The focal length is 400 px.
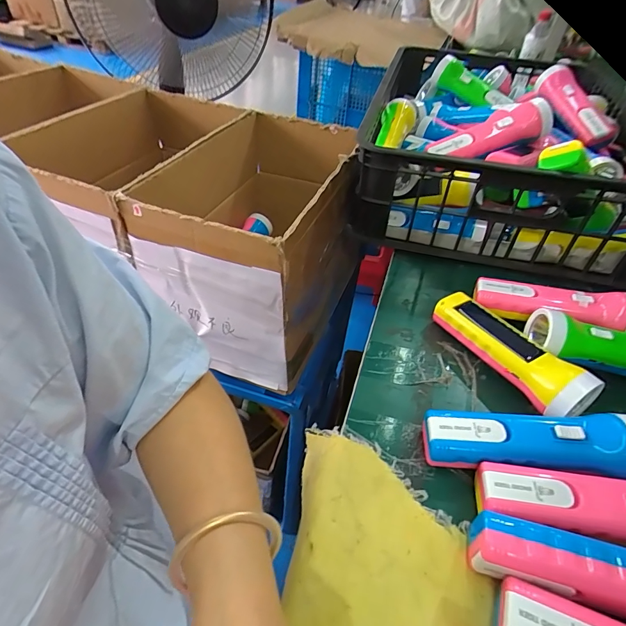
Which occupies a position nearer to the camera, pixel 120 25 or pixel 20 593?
pixel 20 593

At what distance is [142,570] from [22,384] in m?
0.204

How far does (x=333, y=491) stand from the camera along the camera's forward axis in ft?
1.015

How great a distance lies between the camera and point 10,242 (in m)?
0.171

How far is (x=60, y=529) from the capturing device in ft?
0.662

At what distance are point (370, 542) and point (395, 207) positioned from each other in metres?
0.388

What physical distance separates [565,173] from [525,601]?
39.5 cm

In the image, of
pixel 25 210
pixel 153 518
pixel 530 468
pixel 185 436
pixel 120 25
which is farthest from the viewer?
pixel 120 25

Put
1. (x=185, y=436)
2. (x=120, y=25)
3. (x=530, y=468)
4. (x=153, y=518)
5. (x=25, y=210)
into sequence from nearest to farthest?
(x=25, y=210) → (x=185, y=436) → (x=530, y=468) → (x=153, y=518) → (x=120, y=25)

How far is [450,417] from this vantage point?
1.056 ft

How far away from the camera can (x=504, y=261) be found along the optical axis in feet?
1.691

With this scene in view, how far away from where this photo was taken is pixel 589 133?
1.913 ft

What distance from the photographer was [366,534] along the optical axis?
0.938ft

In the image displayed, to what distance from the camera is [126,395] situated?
251 mm

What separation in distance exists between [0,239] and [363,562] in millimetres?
284

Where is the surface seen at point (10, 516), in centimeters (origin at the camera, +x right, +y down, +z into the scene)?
(-13.7, 9.2, 18.0)

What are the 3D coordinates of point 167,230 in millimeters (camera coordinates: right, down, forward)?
(-165, -94, 449)

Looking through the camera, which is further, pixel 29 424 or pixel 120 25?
pixel 120 25

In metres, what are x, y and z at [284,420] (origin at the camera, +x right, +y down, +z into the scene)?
(-0.078, 0.295, 1.089)

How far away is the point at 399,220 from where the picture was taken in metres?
0.525

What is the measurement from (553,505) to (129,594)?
1.021 feet

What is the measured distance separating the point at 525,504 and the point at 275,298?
0.300m

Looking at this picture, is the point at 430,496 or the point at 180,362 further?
the point at 430,496
